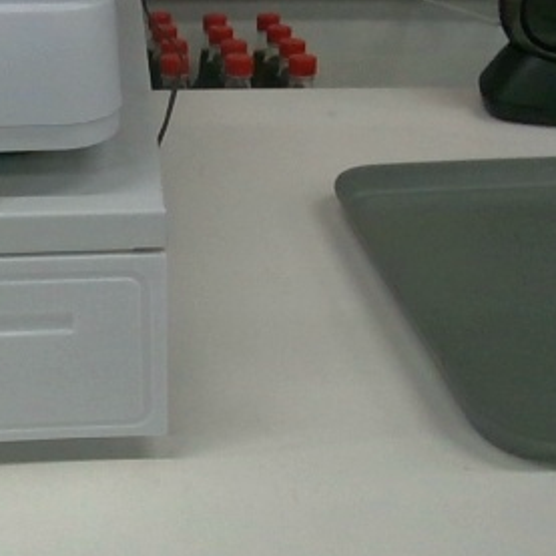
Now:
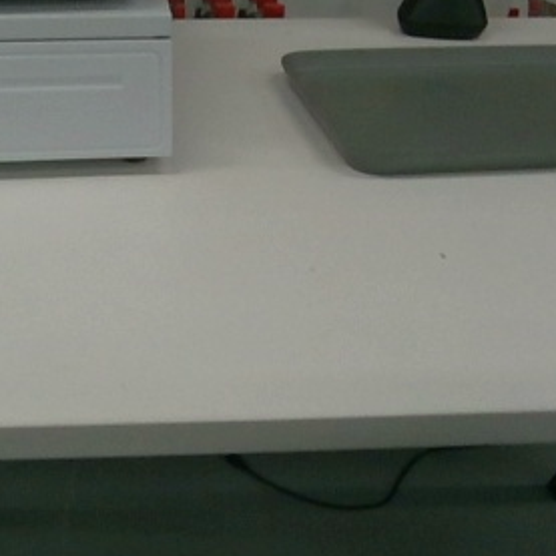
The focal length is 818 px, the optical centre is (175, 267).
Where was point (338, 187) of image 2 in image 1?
[467, 498]
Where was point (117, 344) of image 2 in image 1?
out of view
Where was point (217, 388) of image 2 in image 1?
out of view
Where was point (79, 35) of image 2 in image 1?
out of view
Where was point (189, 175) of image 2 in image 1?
[198, 462]
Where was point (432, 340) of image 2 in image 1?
out of view
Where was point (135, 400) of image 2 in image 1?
out of view
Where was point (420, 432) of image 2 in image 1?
out of view
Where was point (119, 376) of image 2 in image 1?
out of view
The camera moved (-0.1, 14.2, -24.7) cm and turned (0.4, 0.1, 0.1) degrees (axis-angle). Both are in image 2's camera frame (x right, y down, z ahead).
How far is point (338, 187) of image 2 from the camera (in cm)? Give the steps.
Match in image 1: (467, 498)
Lens distortion: small
Corrected for the turn = (467, 498) rotated by (-0.4, -0.1, -0.1) degrees = (466, 504)
Disparity in y = 504 − 187 = 317 px
Pixels from centre = 504 − 267 = 237 px
Depth = (focal length × move down − pixels from centre × move ahead) / disparity = (818 × 14.2 − 237 × (-24.7)) / 317 = (11615.6 − (-5853.9)) / 317 = 17469.5 / 317 = 55.1 cm
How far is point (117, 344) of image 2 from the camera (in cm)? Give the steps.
Match in image 1: out of view, so can't triangulate
Depth ≈ 39.1 cm
